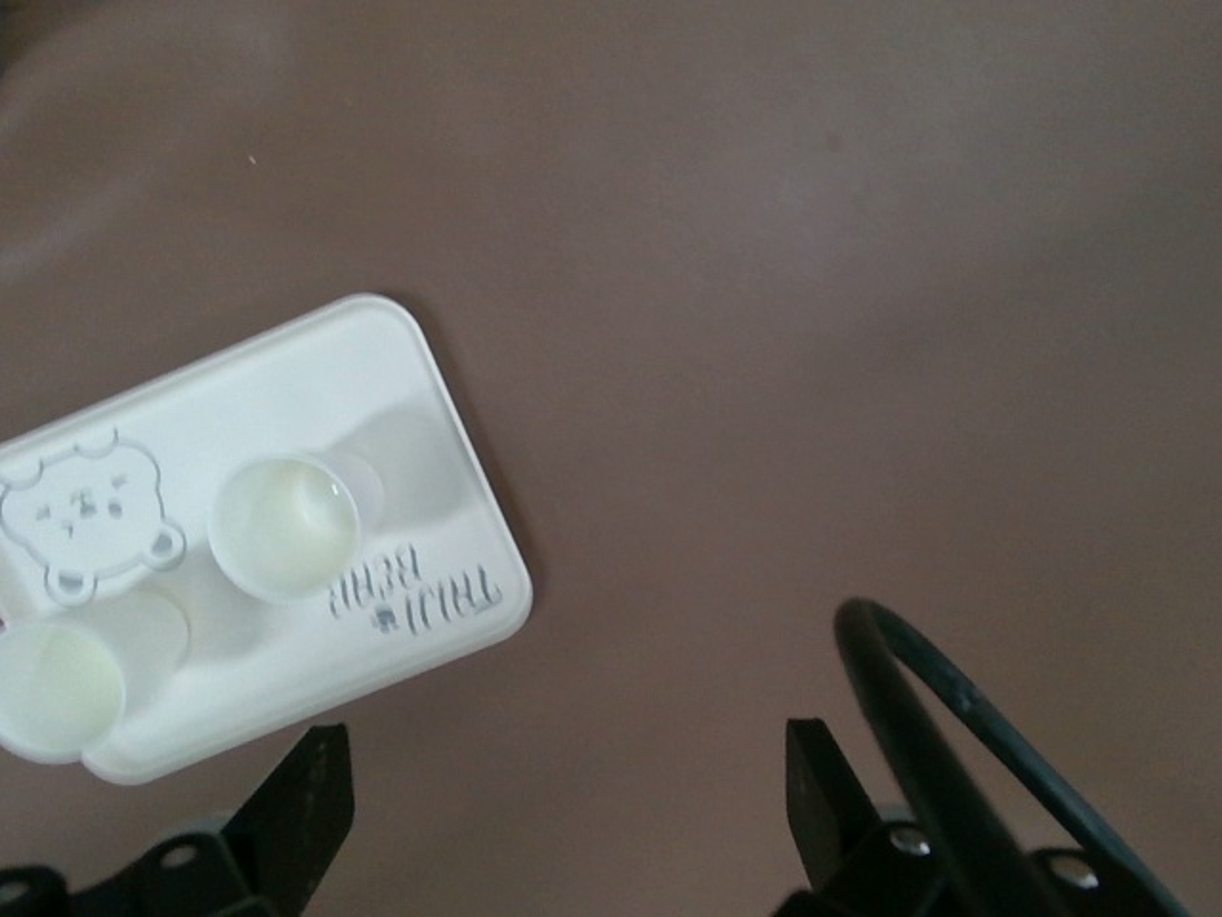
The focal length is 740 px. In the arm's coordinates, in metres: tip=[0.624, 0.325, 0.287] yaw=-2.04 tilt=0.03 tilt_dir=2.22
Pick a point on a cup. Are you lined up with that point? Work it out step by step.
Cup: pixel (83, 667)
Going straight down, the gripper lands at: (599, 491)
Offset right in the image: about -0.264 m
Offset up in the image: about -0.072 m
Image right, in the arm's axes = (cos(yaw), sin(yaw)) = (cos(-2.04), sin(-2.04)) = (-0.452, -0.892)
Image up, in the arm's axes = (-sin(yaw), cos(yaw)) = (0.892, -0.452)
Move = offset right * image right + offset up * image up = -0.264 * (-0.452, -0.892) + (-0.072) * (0.892, -0.452) = (0.055, 0.268) m
New position = tip + move = (0.624, 0.325) + (0.055, 0.268) = (0.679, 0.593) m
Length of the move = sqrt(0.055^2 + 0.268^2) = 0.274 m
Lined up (within 0.02 m)? 0.274 >= 0.02, so no
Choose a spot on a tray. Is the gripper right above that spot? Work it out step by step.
Tray: pixel (340, 381)
Going straight down, the gripper lands at: (599, 491)
Offset right in the image: about -0.152 m
Offset up in the image: about 0.068 m
Image right, in the arm's axes = (cos(yaw), sin(yaw)) = (cos(-2.04), sin(-2.04)) = (-0.452, -0.892)
Image up, in the arm's axes = (-sin(yaw), cos(yaw)) = (0.892, -0.452)
Move = offset right * image right + offset up * image up = -0.152 * (-0.452, -0.892) + 0.068 * (0.892, -0.452) = (0.129, 0.105) m
New position = tip + move = (0.624, 0.325) + (0.129, 0.105) = (0.753, 0.430) m
Length of the move = sqrt(0.129^2 + 0.105^2) = 0.166 m
Lined up (within 0.02 m)? 0.166 >= 0.02, so no
